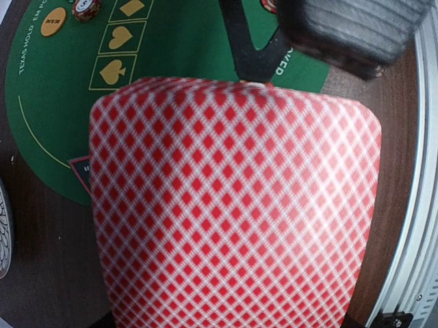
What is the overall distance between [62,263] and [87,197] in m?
0.110

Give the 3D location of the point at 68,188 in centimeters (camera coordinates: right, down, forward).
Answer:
(-18.4, 2.1, 22.8)

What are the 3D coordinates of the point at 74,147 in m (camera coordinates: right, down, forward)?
(-0.174, -0.027, 0.226)

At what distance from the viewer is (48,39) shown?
0.224 m

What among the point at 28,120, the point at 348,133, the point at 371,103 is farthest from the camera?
the point at 28,120

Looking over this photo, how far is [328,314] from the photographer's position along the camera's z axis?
5.1 cm

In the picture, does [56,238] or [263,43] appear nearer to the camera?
[263,43]

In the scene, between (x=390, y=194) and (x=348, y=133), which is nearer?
(x=348, y=133)

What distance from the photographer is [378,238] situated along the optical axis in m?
0.213

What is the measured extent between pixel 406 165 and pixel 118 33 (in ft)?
1.211

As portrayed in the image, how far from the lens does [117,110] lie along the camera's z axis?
4.2 centimetres

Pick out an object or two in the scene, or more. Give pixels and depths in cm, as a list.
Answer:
- orange button [53, 20]: 22.0 cm

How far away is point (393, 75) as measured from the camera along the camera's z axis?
0.672 feet

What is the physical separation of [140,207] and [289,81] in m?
0.208

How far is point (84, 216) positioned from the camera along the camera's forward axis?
0.231m

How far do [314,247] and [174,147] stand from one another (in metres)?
0.036

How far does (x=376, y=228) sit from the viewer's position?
21.3 centimetres

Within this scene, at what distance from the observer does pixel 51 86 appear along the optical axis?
226 mm
